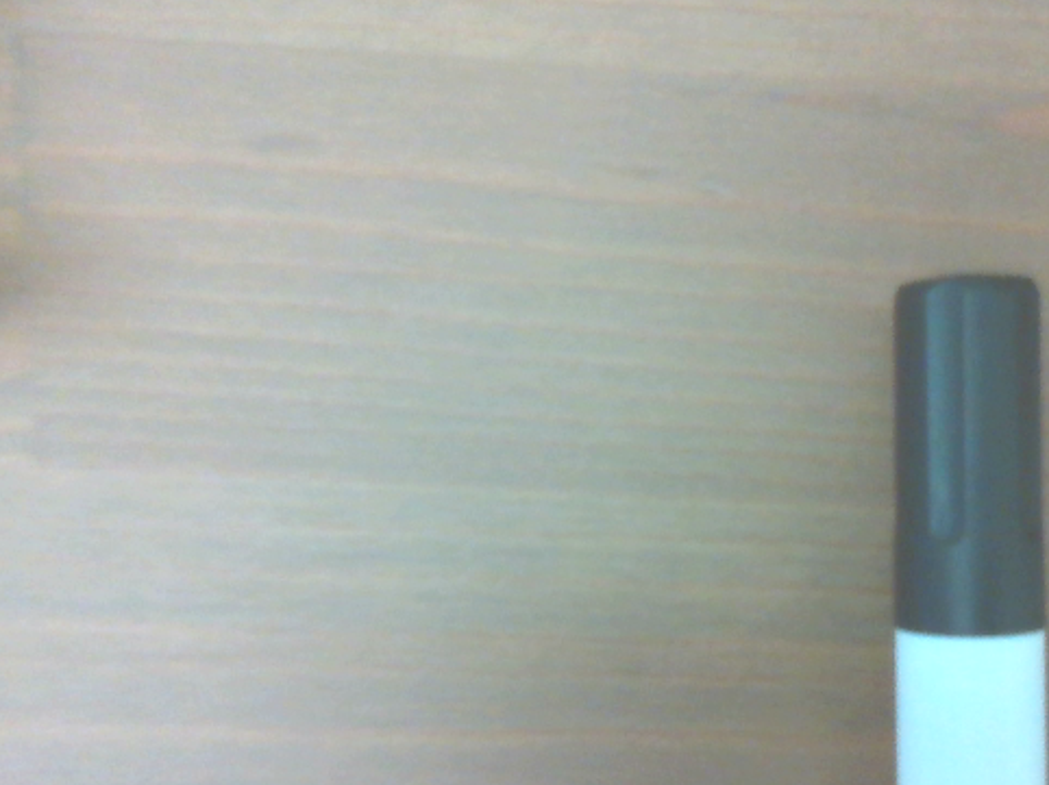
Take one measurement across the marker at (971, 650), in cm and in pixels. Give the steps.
True span ≈ 1.6 cm
Edges: (898, 652), (1043, 650)
Span in the image = √((1043 - 898)² + (652 - 650)²) = 145 px
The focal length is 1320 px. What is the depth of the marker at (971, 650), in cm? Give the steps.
Depth = focal length · true span / span in the image = 1320 · 1.6 / 145 = 14.6 cm
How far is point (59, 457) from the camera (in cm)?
15.8
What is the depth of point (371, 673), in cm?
16.3
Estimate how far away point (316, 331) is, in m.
0.157
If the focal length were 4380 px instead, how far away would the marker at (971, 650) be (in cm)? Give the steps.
Depth = focal length · true span / span in the image = 4380 · 1.6 / 145 = 48.3 cm
